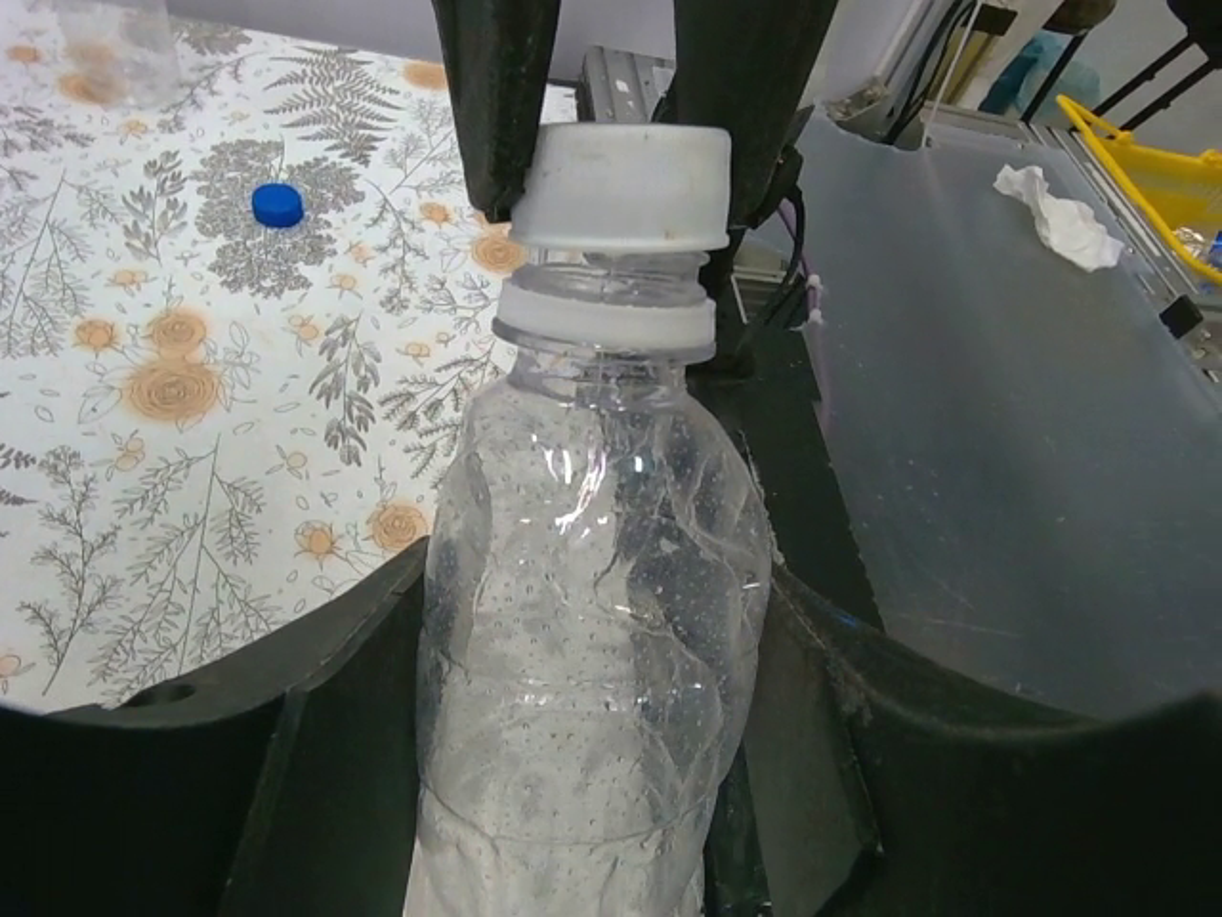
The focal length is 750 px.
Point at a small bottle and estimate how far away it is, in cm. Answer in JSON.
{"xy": [600, 553], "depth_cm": 9.9}
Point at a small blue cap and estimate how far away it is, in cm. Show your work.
Position in the image: (277, 209)
Opposite edges: (252, 205), (302, 205)
Size in the image = 302 - 252 = 50 px
Actual size ≈ 2.9 cm
Distance from the camera = focal length * actual size / size in the image = 750 * 2.9 / 50 = 43.5 cm
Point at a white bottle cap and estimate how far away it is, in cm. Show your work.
Position in the image: (642, 190)
Opposite edges: (525, 184), (728, 191)
Size in the image = sqrt((728 - 525)^2 + (191 - 184)^2) = 203 px
Actual size ≈ 2.6 cm
Distance from the camera = focal length * actual size / size in the image = 750 * 2.6 / 203 = 9.6 cm
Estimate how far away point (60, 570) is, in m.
0.321
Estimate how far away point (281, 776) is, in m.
0.069
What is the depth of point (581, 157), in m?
0.089
